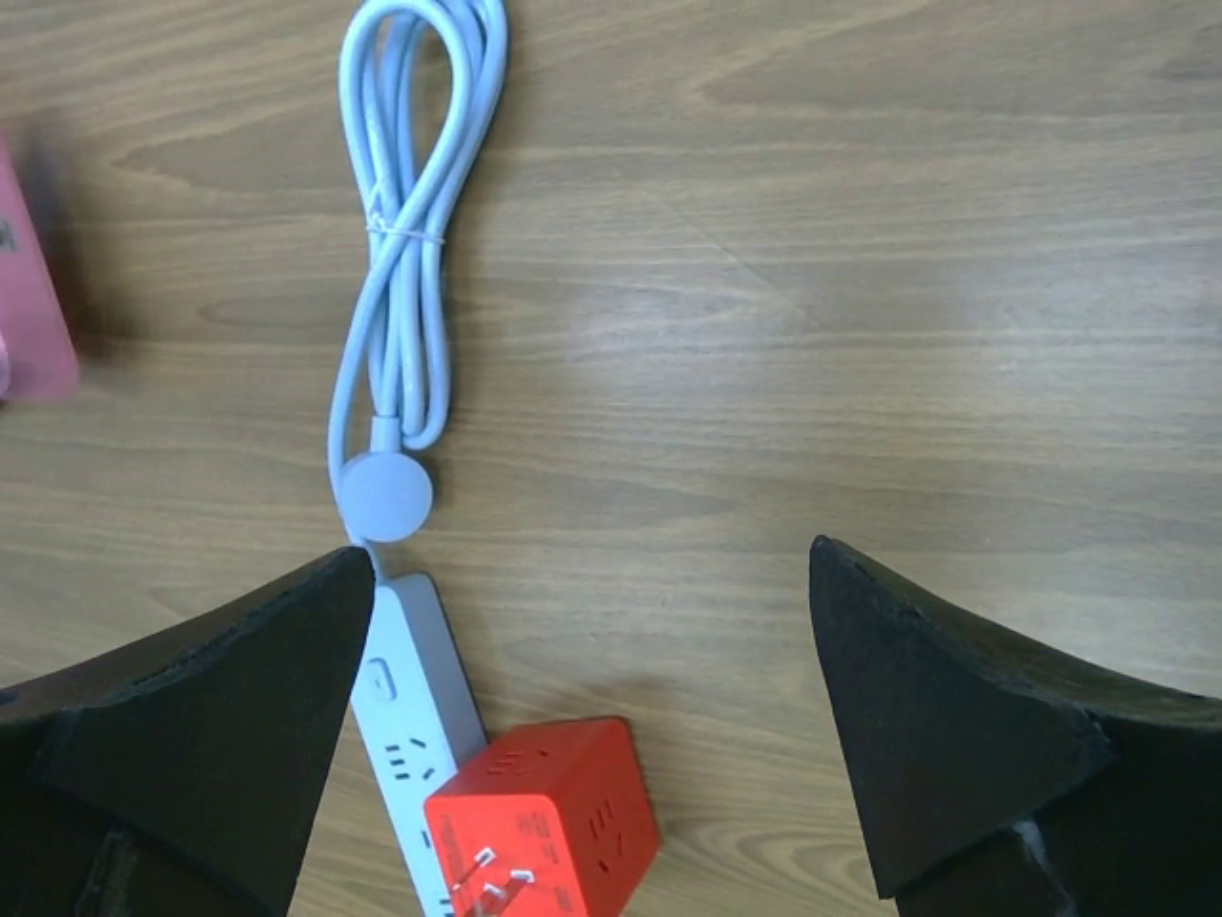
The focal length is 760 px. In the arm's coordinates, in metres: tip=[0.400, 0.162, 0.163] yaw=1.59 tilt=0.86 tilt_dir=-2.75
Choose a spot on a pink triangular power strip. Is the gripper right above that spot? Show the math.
Pink triangular power strip: pixel (41, 367)
Spot straight below the gripper: (749, 486)
Gap right in the picture ~ -0.321 m
Gap up in the picture ~ 0.049 m
Picture right, in the arm's axes = (cos(yaw), sin(yaw)) = (cos(1.59), sin(1.59)) = (-0.019, 1.000)
Picture up, in the arm's axes = (-sin(yaw), cos(yaw)) = (-1.000, -0.019)
Move = gap right * picture right + gap up * picture up = -0.321 * (-0.019, 1.000) + 0.049 * (-1.000, -0.019) = (-0.043, -0.322) m
Target = tip + move = (0.400, 0.162) + (-0.043, -0.322) = (0.357, -0.160) m
Length of the move = sqrt((-0.043)**2 + (-0.322)**2) = 0.325 m
Lined up (within 0.02 m)? 0.325 >= 0.02, so no
